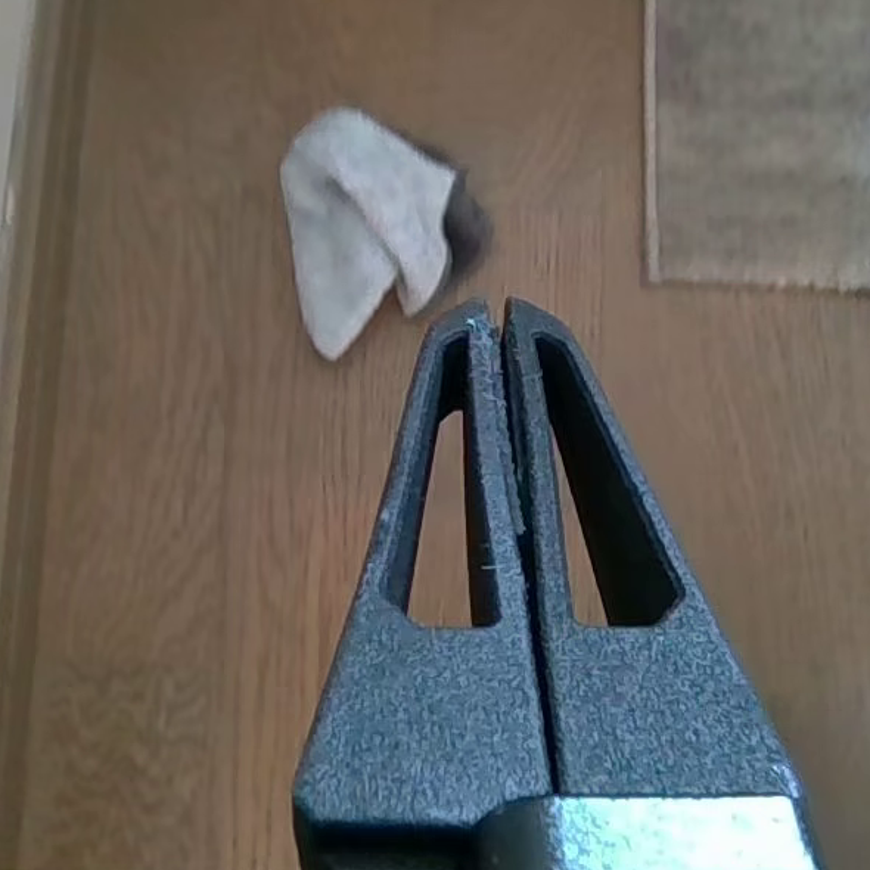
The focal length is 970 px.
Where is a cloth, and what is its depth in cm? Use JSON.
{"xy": [363, 186], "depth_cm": 60.1}
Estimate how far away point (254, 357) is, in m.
0.657
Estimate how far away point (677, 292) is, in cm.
66.4
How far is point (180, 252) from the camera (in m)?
0.665
